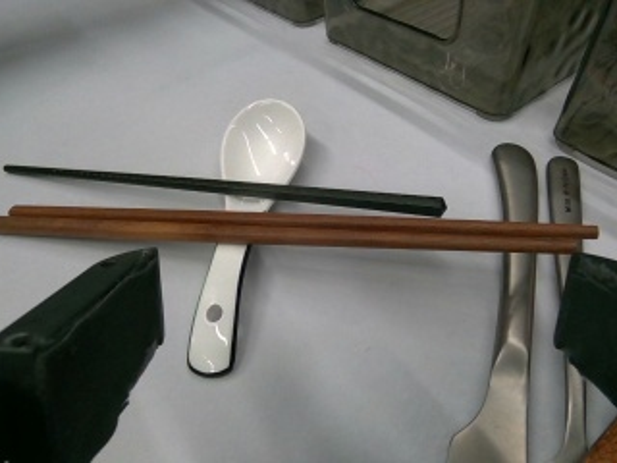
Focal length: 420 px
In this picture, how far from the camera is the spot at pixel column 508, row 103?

0.209m.

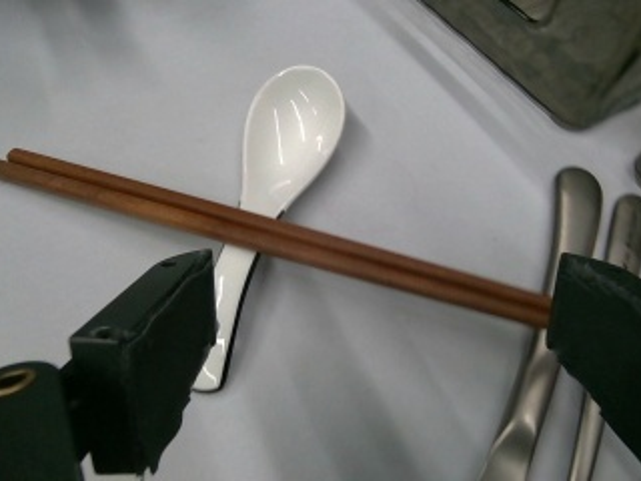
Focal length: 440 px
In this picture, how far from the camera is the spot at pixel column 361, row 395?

0.139m.

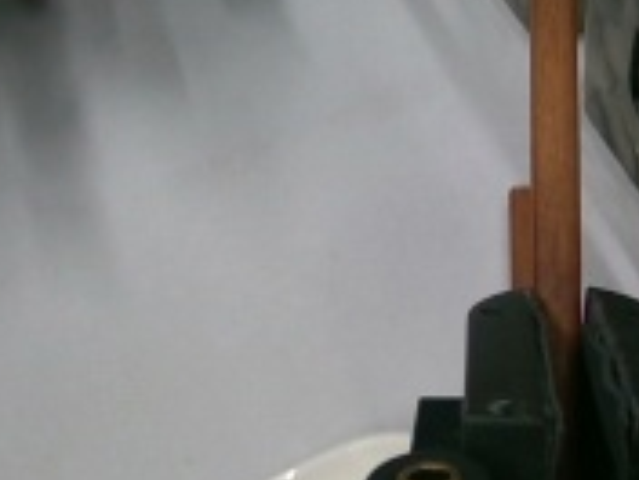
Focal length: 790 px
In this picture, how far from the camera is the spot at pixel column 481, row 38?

0.272m.

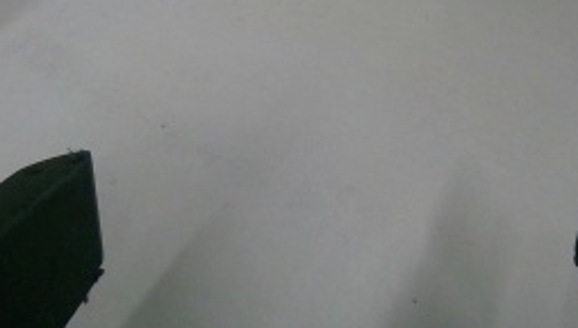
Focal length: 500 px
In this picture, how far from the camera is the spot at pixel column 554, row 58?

0.177m.

